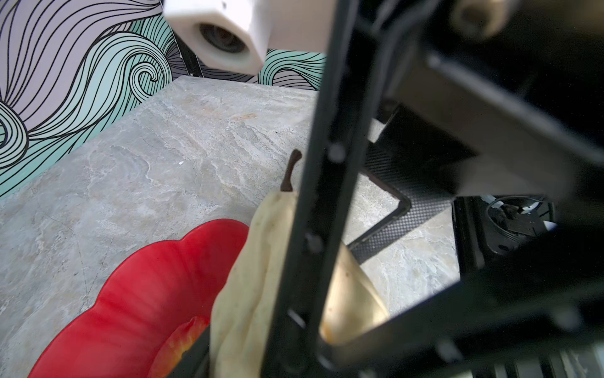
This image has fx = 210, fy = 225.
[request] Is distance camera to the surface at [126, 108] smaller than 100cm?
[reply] yes
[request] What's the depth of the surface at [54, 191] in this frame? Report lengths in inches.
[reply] around 14.4in
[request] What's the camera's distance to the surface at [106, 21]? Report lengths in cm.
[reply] around 46.6cm
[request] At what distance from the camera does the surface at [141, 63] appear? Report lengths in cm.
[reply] around 55.0cm
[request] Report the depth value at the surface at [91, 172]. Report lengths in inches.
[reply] around 15.4in
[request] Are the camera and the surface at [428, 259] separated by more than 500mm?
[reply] no
